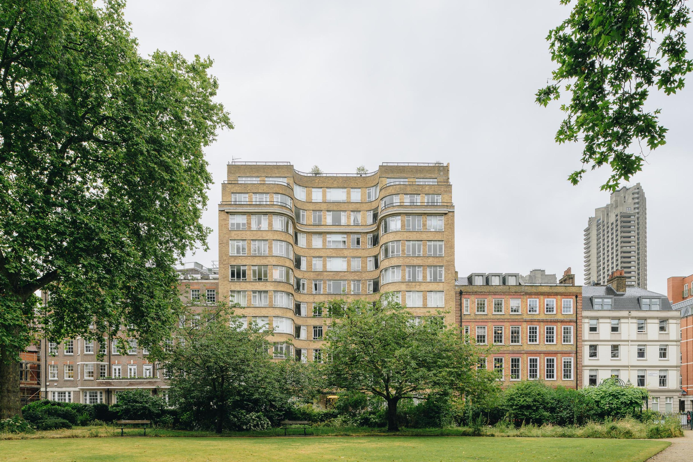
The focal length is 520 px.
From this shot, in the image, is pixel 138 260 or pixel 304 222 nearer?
pixel 138 260

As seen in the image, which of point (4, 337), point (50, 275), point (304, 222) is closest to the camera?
point (4, 337)

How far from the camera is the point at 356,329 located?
1282 inches

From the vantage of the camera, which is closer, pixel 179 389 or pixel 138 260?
pixel 138 260

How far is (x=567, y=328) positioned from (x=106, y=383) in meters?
53.8

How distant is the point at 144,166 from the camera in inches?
955

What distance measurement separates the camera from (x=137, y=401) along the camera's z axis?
37036 mm

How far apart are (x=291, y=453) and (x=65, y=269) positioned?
1223 cm

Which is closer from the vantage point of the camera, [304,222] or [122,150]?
[122,150]

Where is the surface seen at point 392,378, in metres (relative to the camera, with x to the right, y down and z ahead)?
(2.85, 9.13, 32.08)

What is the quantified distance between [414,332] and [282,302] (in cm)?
2811

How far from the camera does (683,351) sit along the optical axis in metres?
77.9

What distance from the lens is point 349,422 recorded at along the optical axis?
36083mm

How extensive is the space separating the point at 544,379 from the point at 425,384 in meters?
33.0

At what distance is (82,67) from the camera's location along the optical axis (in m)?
22.6

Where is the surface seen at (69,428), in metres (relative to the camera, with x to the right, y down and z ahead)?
(-16.34, 11.64, 30.45)

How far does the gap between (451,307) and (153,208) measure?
3940cm

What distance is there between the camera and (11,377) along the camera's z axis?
88.5 feet

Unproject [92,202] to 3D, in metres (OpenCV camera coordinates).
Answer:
(-11.58, -1.32, 23.55)

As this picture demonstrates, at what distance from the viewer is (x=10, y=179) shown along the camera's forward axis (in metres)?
22.7

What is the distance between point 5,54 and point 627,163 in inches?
993

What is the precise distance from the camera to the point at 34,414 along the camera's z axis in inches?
1179

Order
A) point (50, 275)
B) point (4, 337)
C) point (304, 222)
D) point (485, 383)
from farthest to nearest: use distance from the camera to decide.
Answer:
point (304, 222) → point (485, 383) → point (50, 275) → point (4, 337)
